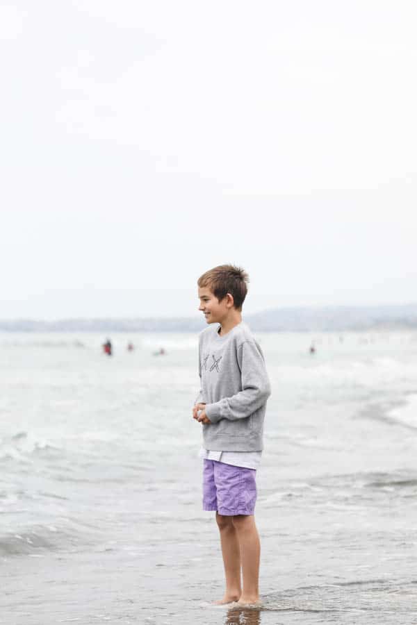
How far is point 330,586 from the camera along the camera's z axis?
8.21 meters

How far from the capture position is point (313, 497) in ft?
46.6

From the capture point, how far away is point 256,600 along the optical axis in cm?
747

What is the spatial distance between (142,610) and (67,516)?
546 cm

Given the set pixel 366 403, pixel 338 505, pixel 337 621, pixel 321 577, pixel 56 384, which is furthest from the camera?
pixel 56 384

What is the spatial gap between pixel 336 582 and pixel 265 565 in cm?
111

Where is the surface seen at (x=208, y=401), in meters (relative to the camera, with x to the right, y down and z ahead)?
(0.00, 0.45, 7.45)

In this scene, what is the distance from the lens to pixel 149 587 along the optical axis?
8.45 metres

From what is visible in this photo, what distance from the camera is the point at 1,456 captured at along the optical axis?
20045 mm

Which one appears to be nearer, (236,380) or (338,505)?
(236,380)

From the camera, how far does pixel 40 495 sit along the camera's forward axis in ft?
48.4

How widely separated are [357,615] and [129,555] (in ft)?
11.3

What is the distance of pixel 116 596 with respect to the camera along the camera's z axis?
807 centimetres

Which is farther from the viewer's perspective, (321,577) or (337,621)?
(321,577)

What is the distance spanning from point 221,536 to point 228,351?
1006 mm

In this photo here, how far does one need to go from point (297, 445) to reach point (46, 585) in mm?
13805

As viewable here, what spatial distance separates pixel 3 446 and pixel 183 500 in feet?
27.3

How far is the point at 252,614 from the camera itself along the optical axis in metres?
7.16

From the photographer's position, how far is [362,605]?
7.37 m

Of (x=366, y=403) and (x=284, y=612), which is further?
(x=366, y=403)

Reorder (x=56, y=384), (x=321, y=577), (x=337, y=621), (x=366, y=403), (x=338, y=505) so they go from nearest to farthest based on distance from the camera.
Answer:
(x=337, y=621) < (x=321, y=577) < (x=338, y=505) < (x=366, y=403) < (x=56, y=384)

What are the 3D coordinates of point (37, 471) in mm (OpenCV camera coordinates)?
(-2075, 1940, 18018)

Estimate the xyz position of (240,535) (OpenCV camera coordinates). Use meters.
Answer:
(0.16, 1.12, 7.41)
